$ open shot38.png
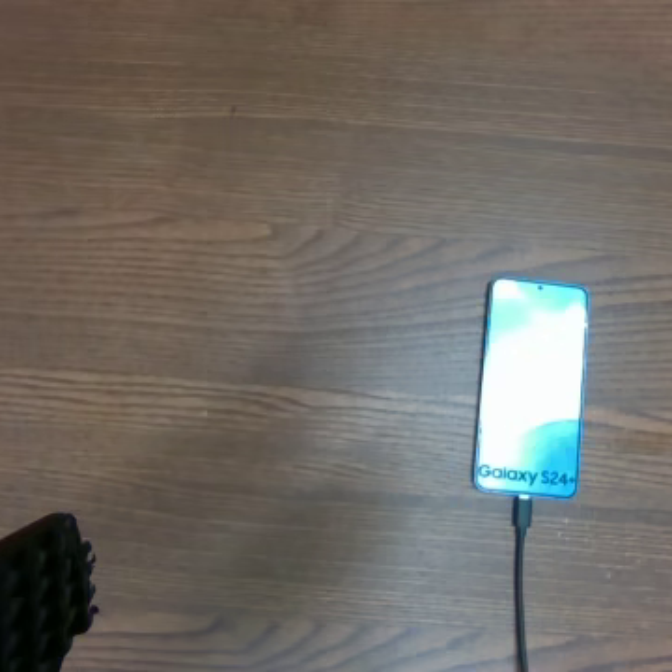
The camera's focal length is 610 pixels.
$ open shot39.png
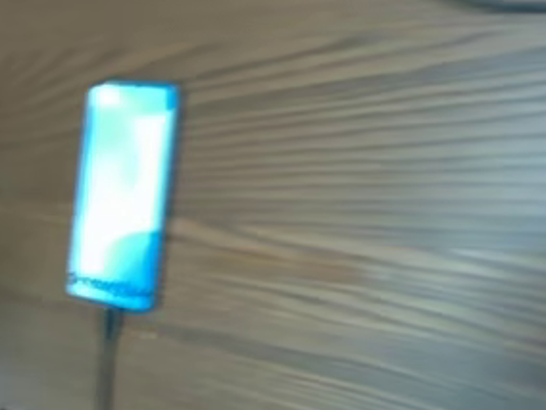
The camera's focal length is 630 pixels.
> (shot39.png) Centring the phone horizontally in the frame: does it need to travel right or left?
right
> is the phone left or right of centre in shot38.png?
right
